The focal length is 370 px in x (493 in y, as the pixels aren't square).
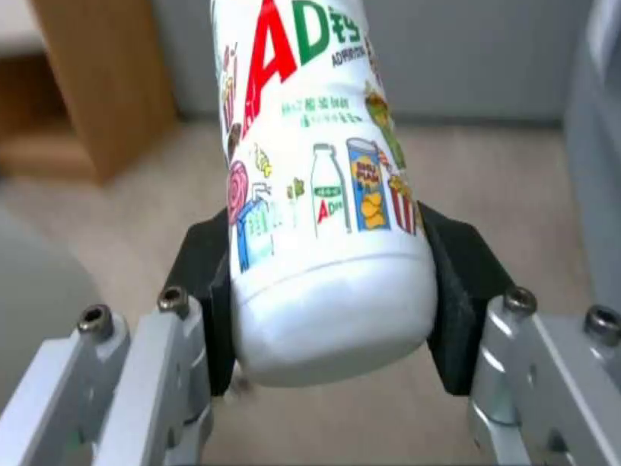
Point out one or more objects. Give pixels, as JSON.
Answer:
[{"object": "bottle", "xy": [316, 184]}]

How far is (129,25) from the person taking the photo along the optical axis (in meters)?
0.871

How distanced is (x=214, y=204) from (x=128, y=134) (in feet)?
1.128

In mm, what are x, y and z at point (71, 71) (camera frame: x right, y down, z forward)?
(-499, -253, 746)

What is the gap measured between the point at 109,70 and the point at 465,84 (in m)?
0.766

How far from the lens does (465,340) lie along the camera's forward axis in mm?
90

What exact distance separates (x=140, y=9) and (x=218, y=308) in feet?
3.279

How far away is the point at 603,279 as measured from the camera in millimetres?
365

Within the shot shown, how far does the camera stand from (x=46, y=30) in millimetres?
697

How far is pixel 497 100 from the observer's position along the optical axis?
2.278 feet

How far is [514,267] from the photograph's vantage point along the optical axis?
43.1 cm

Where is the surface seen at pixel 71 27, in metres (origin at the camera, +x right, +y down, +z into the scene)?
(-0.497, -0.320, 0.742)

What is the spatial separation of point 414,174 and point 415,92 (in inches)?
7.63

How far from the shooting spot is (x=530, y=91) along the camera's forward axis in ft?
2.189

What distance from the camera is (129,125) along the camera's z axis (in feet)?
2.887
